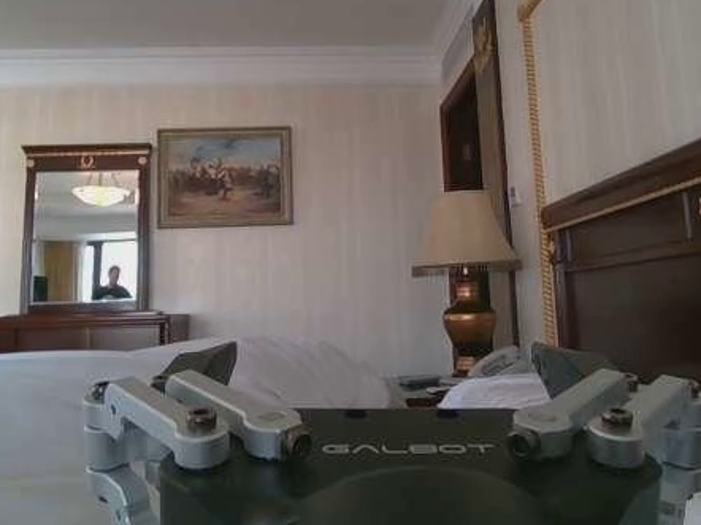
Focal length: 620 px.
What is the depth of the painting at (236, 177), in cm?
365.9
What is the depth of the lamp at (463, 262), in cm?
239.2
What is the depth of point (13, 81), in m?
3.719
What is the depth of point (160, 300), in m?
3.585
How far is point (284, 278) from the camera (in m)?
3.652
